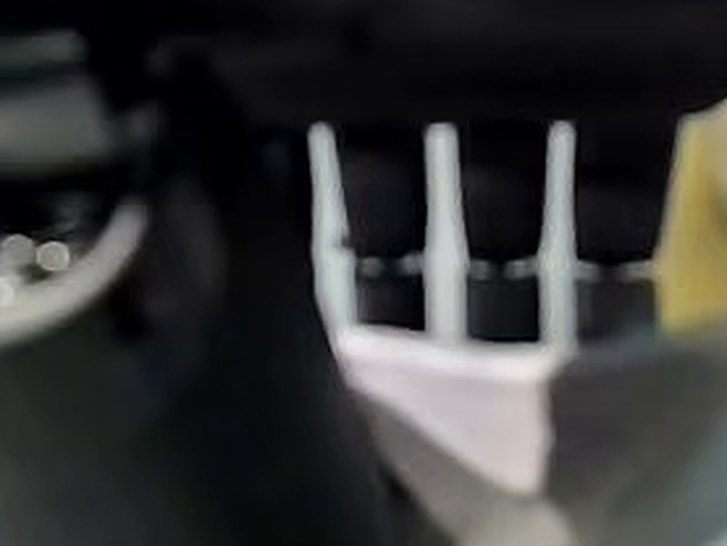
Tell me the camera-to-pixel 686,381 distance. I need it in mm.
119
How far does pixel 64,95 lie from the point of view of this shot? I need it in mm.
64
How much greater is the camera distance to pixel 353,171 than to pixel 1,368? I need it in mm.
90
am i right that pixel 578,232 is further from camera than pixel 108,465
Yes.
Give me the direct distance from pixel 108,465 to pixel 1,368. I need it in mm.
12
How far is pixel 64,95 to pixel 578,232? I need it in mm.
104
